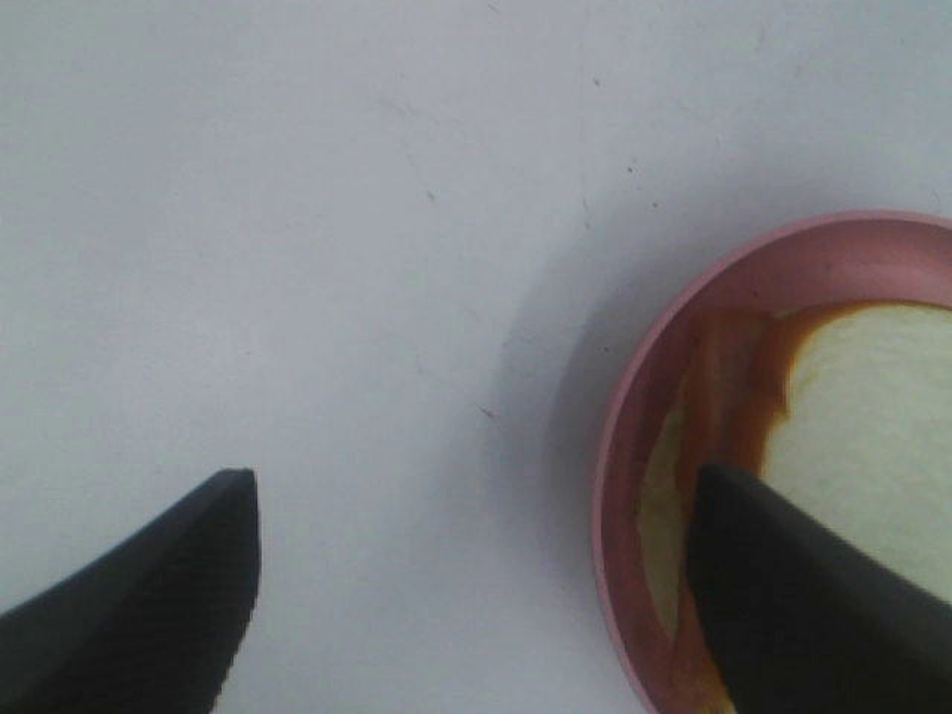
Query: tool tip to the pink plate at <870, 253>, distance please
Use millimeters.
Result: 207
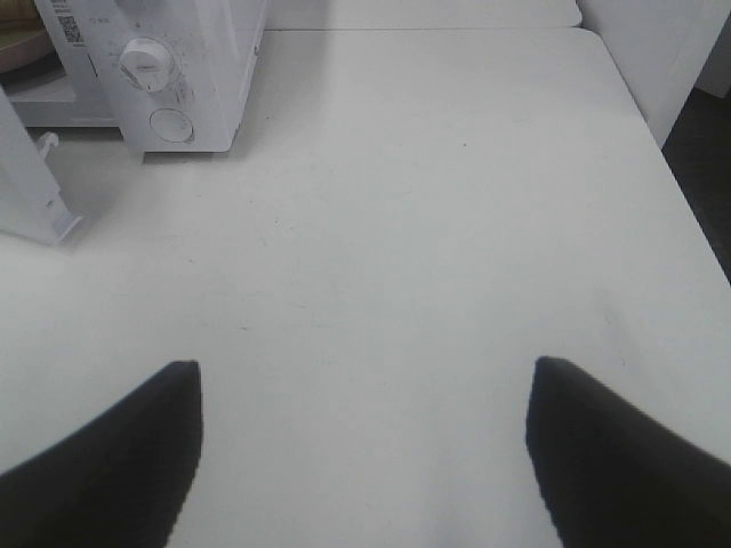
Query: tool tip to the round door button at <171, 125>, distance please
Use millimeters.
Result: 433
